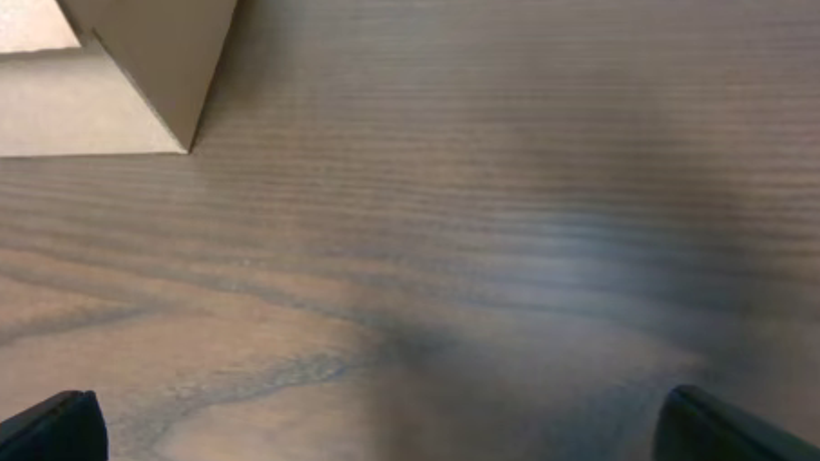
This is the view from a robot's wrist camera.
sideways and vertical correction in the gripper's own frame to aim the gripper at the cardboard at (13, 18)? 115 millimeters to the left, then 52 millimeters up.
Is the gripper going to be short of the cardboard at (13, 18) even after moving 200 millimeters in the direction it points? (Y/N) N.
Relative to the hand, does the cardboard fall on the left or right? Left.
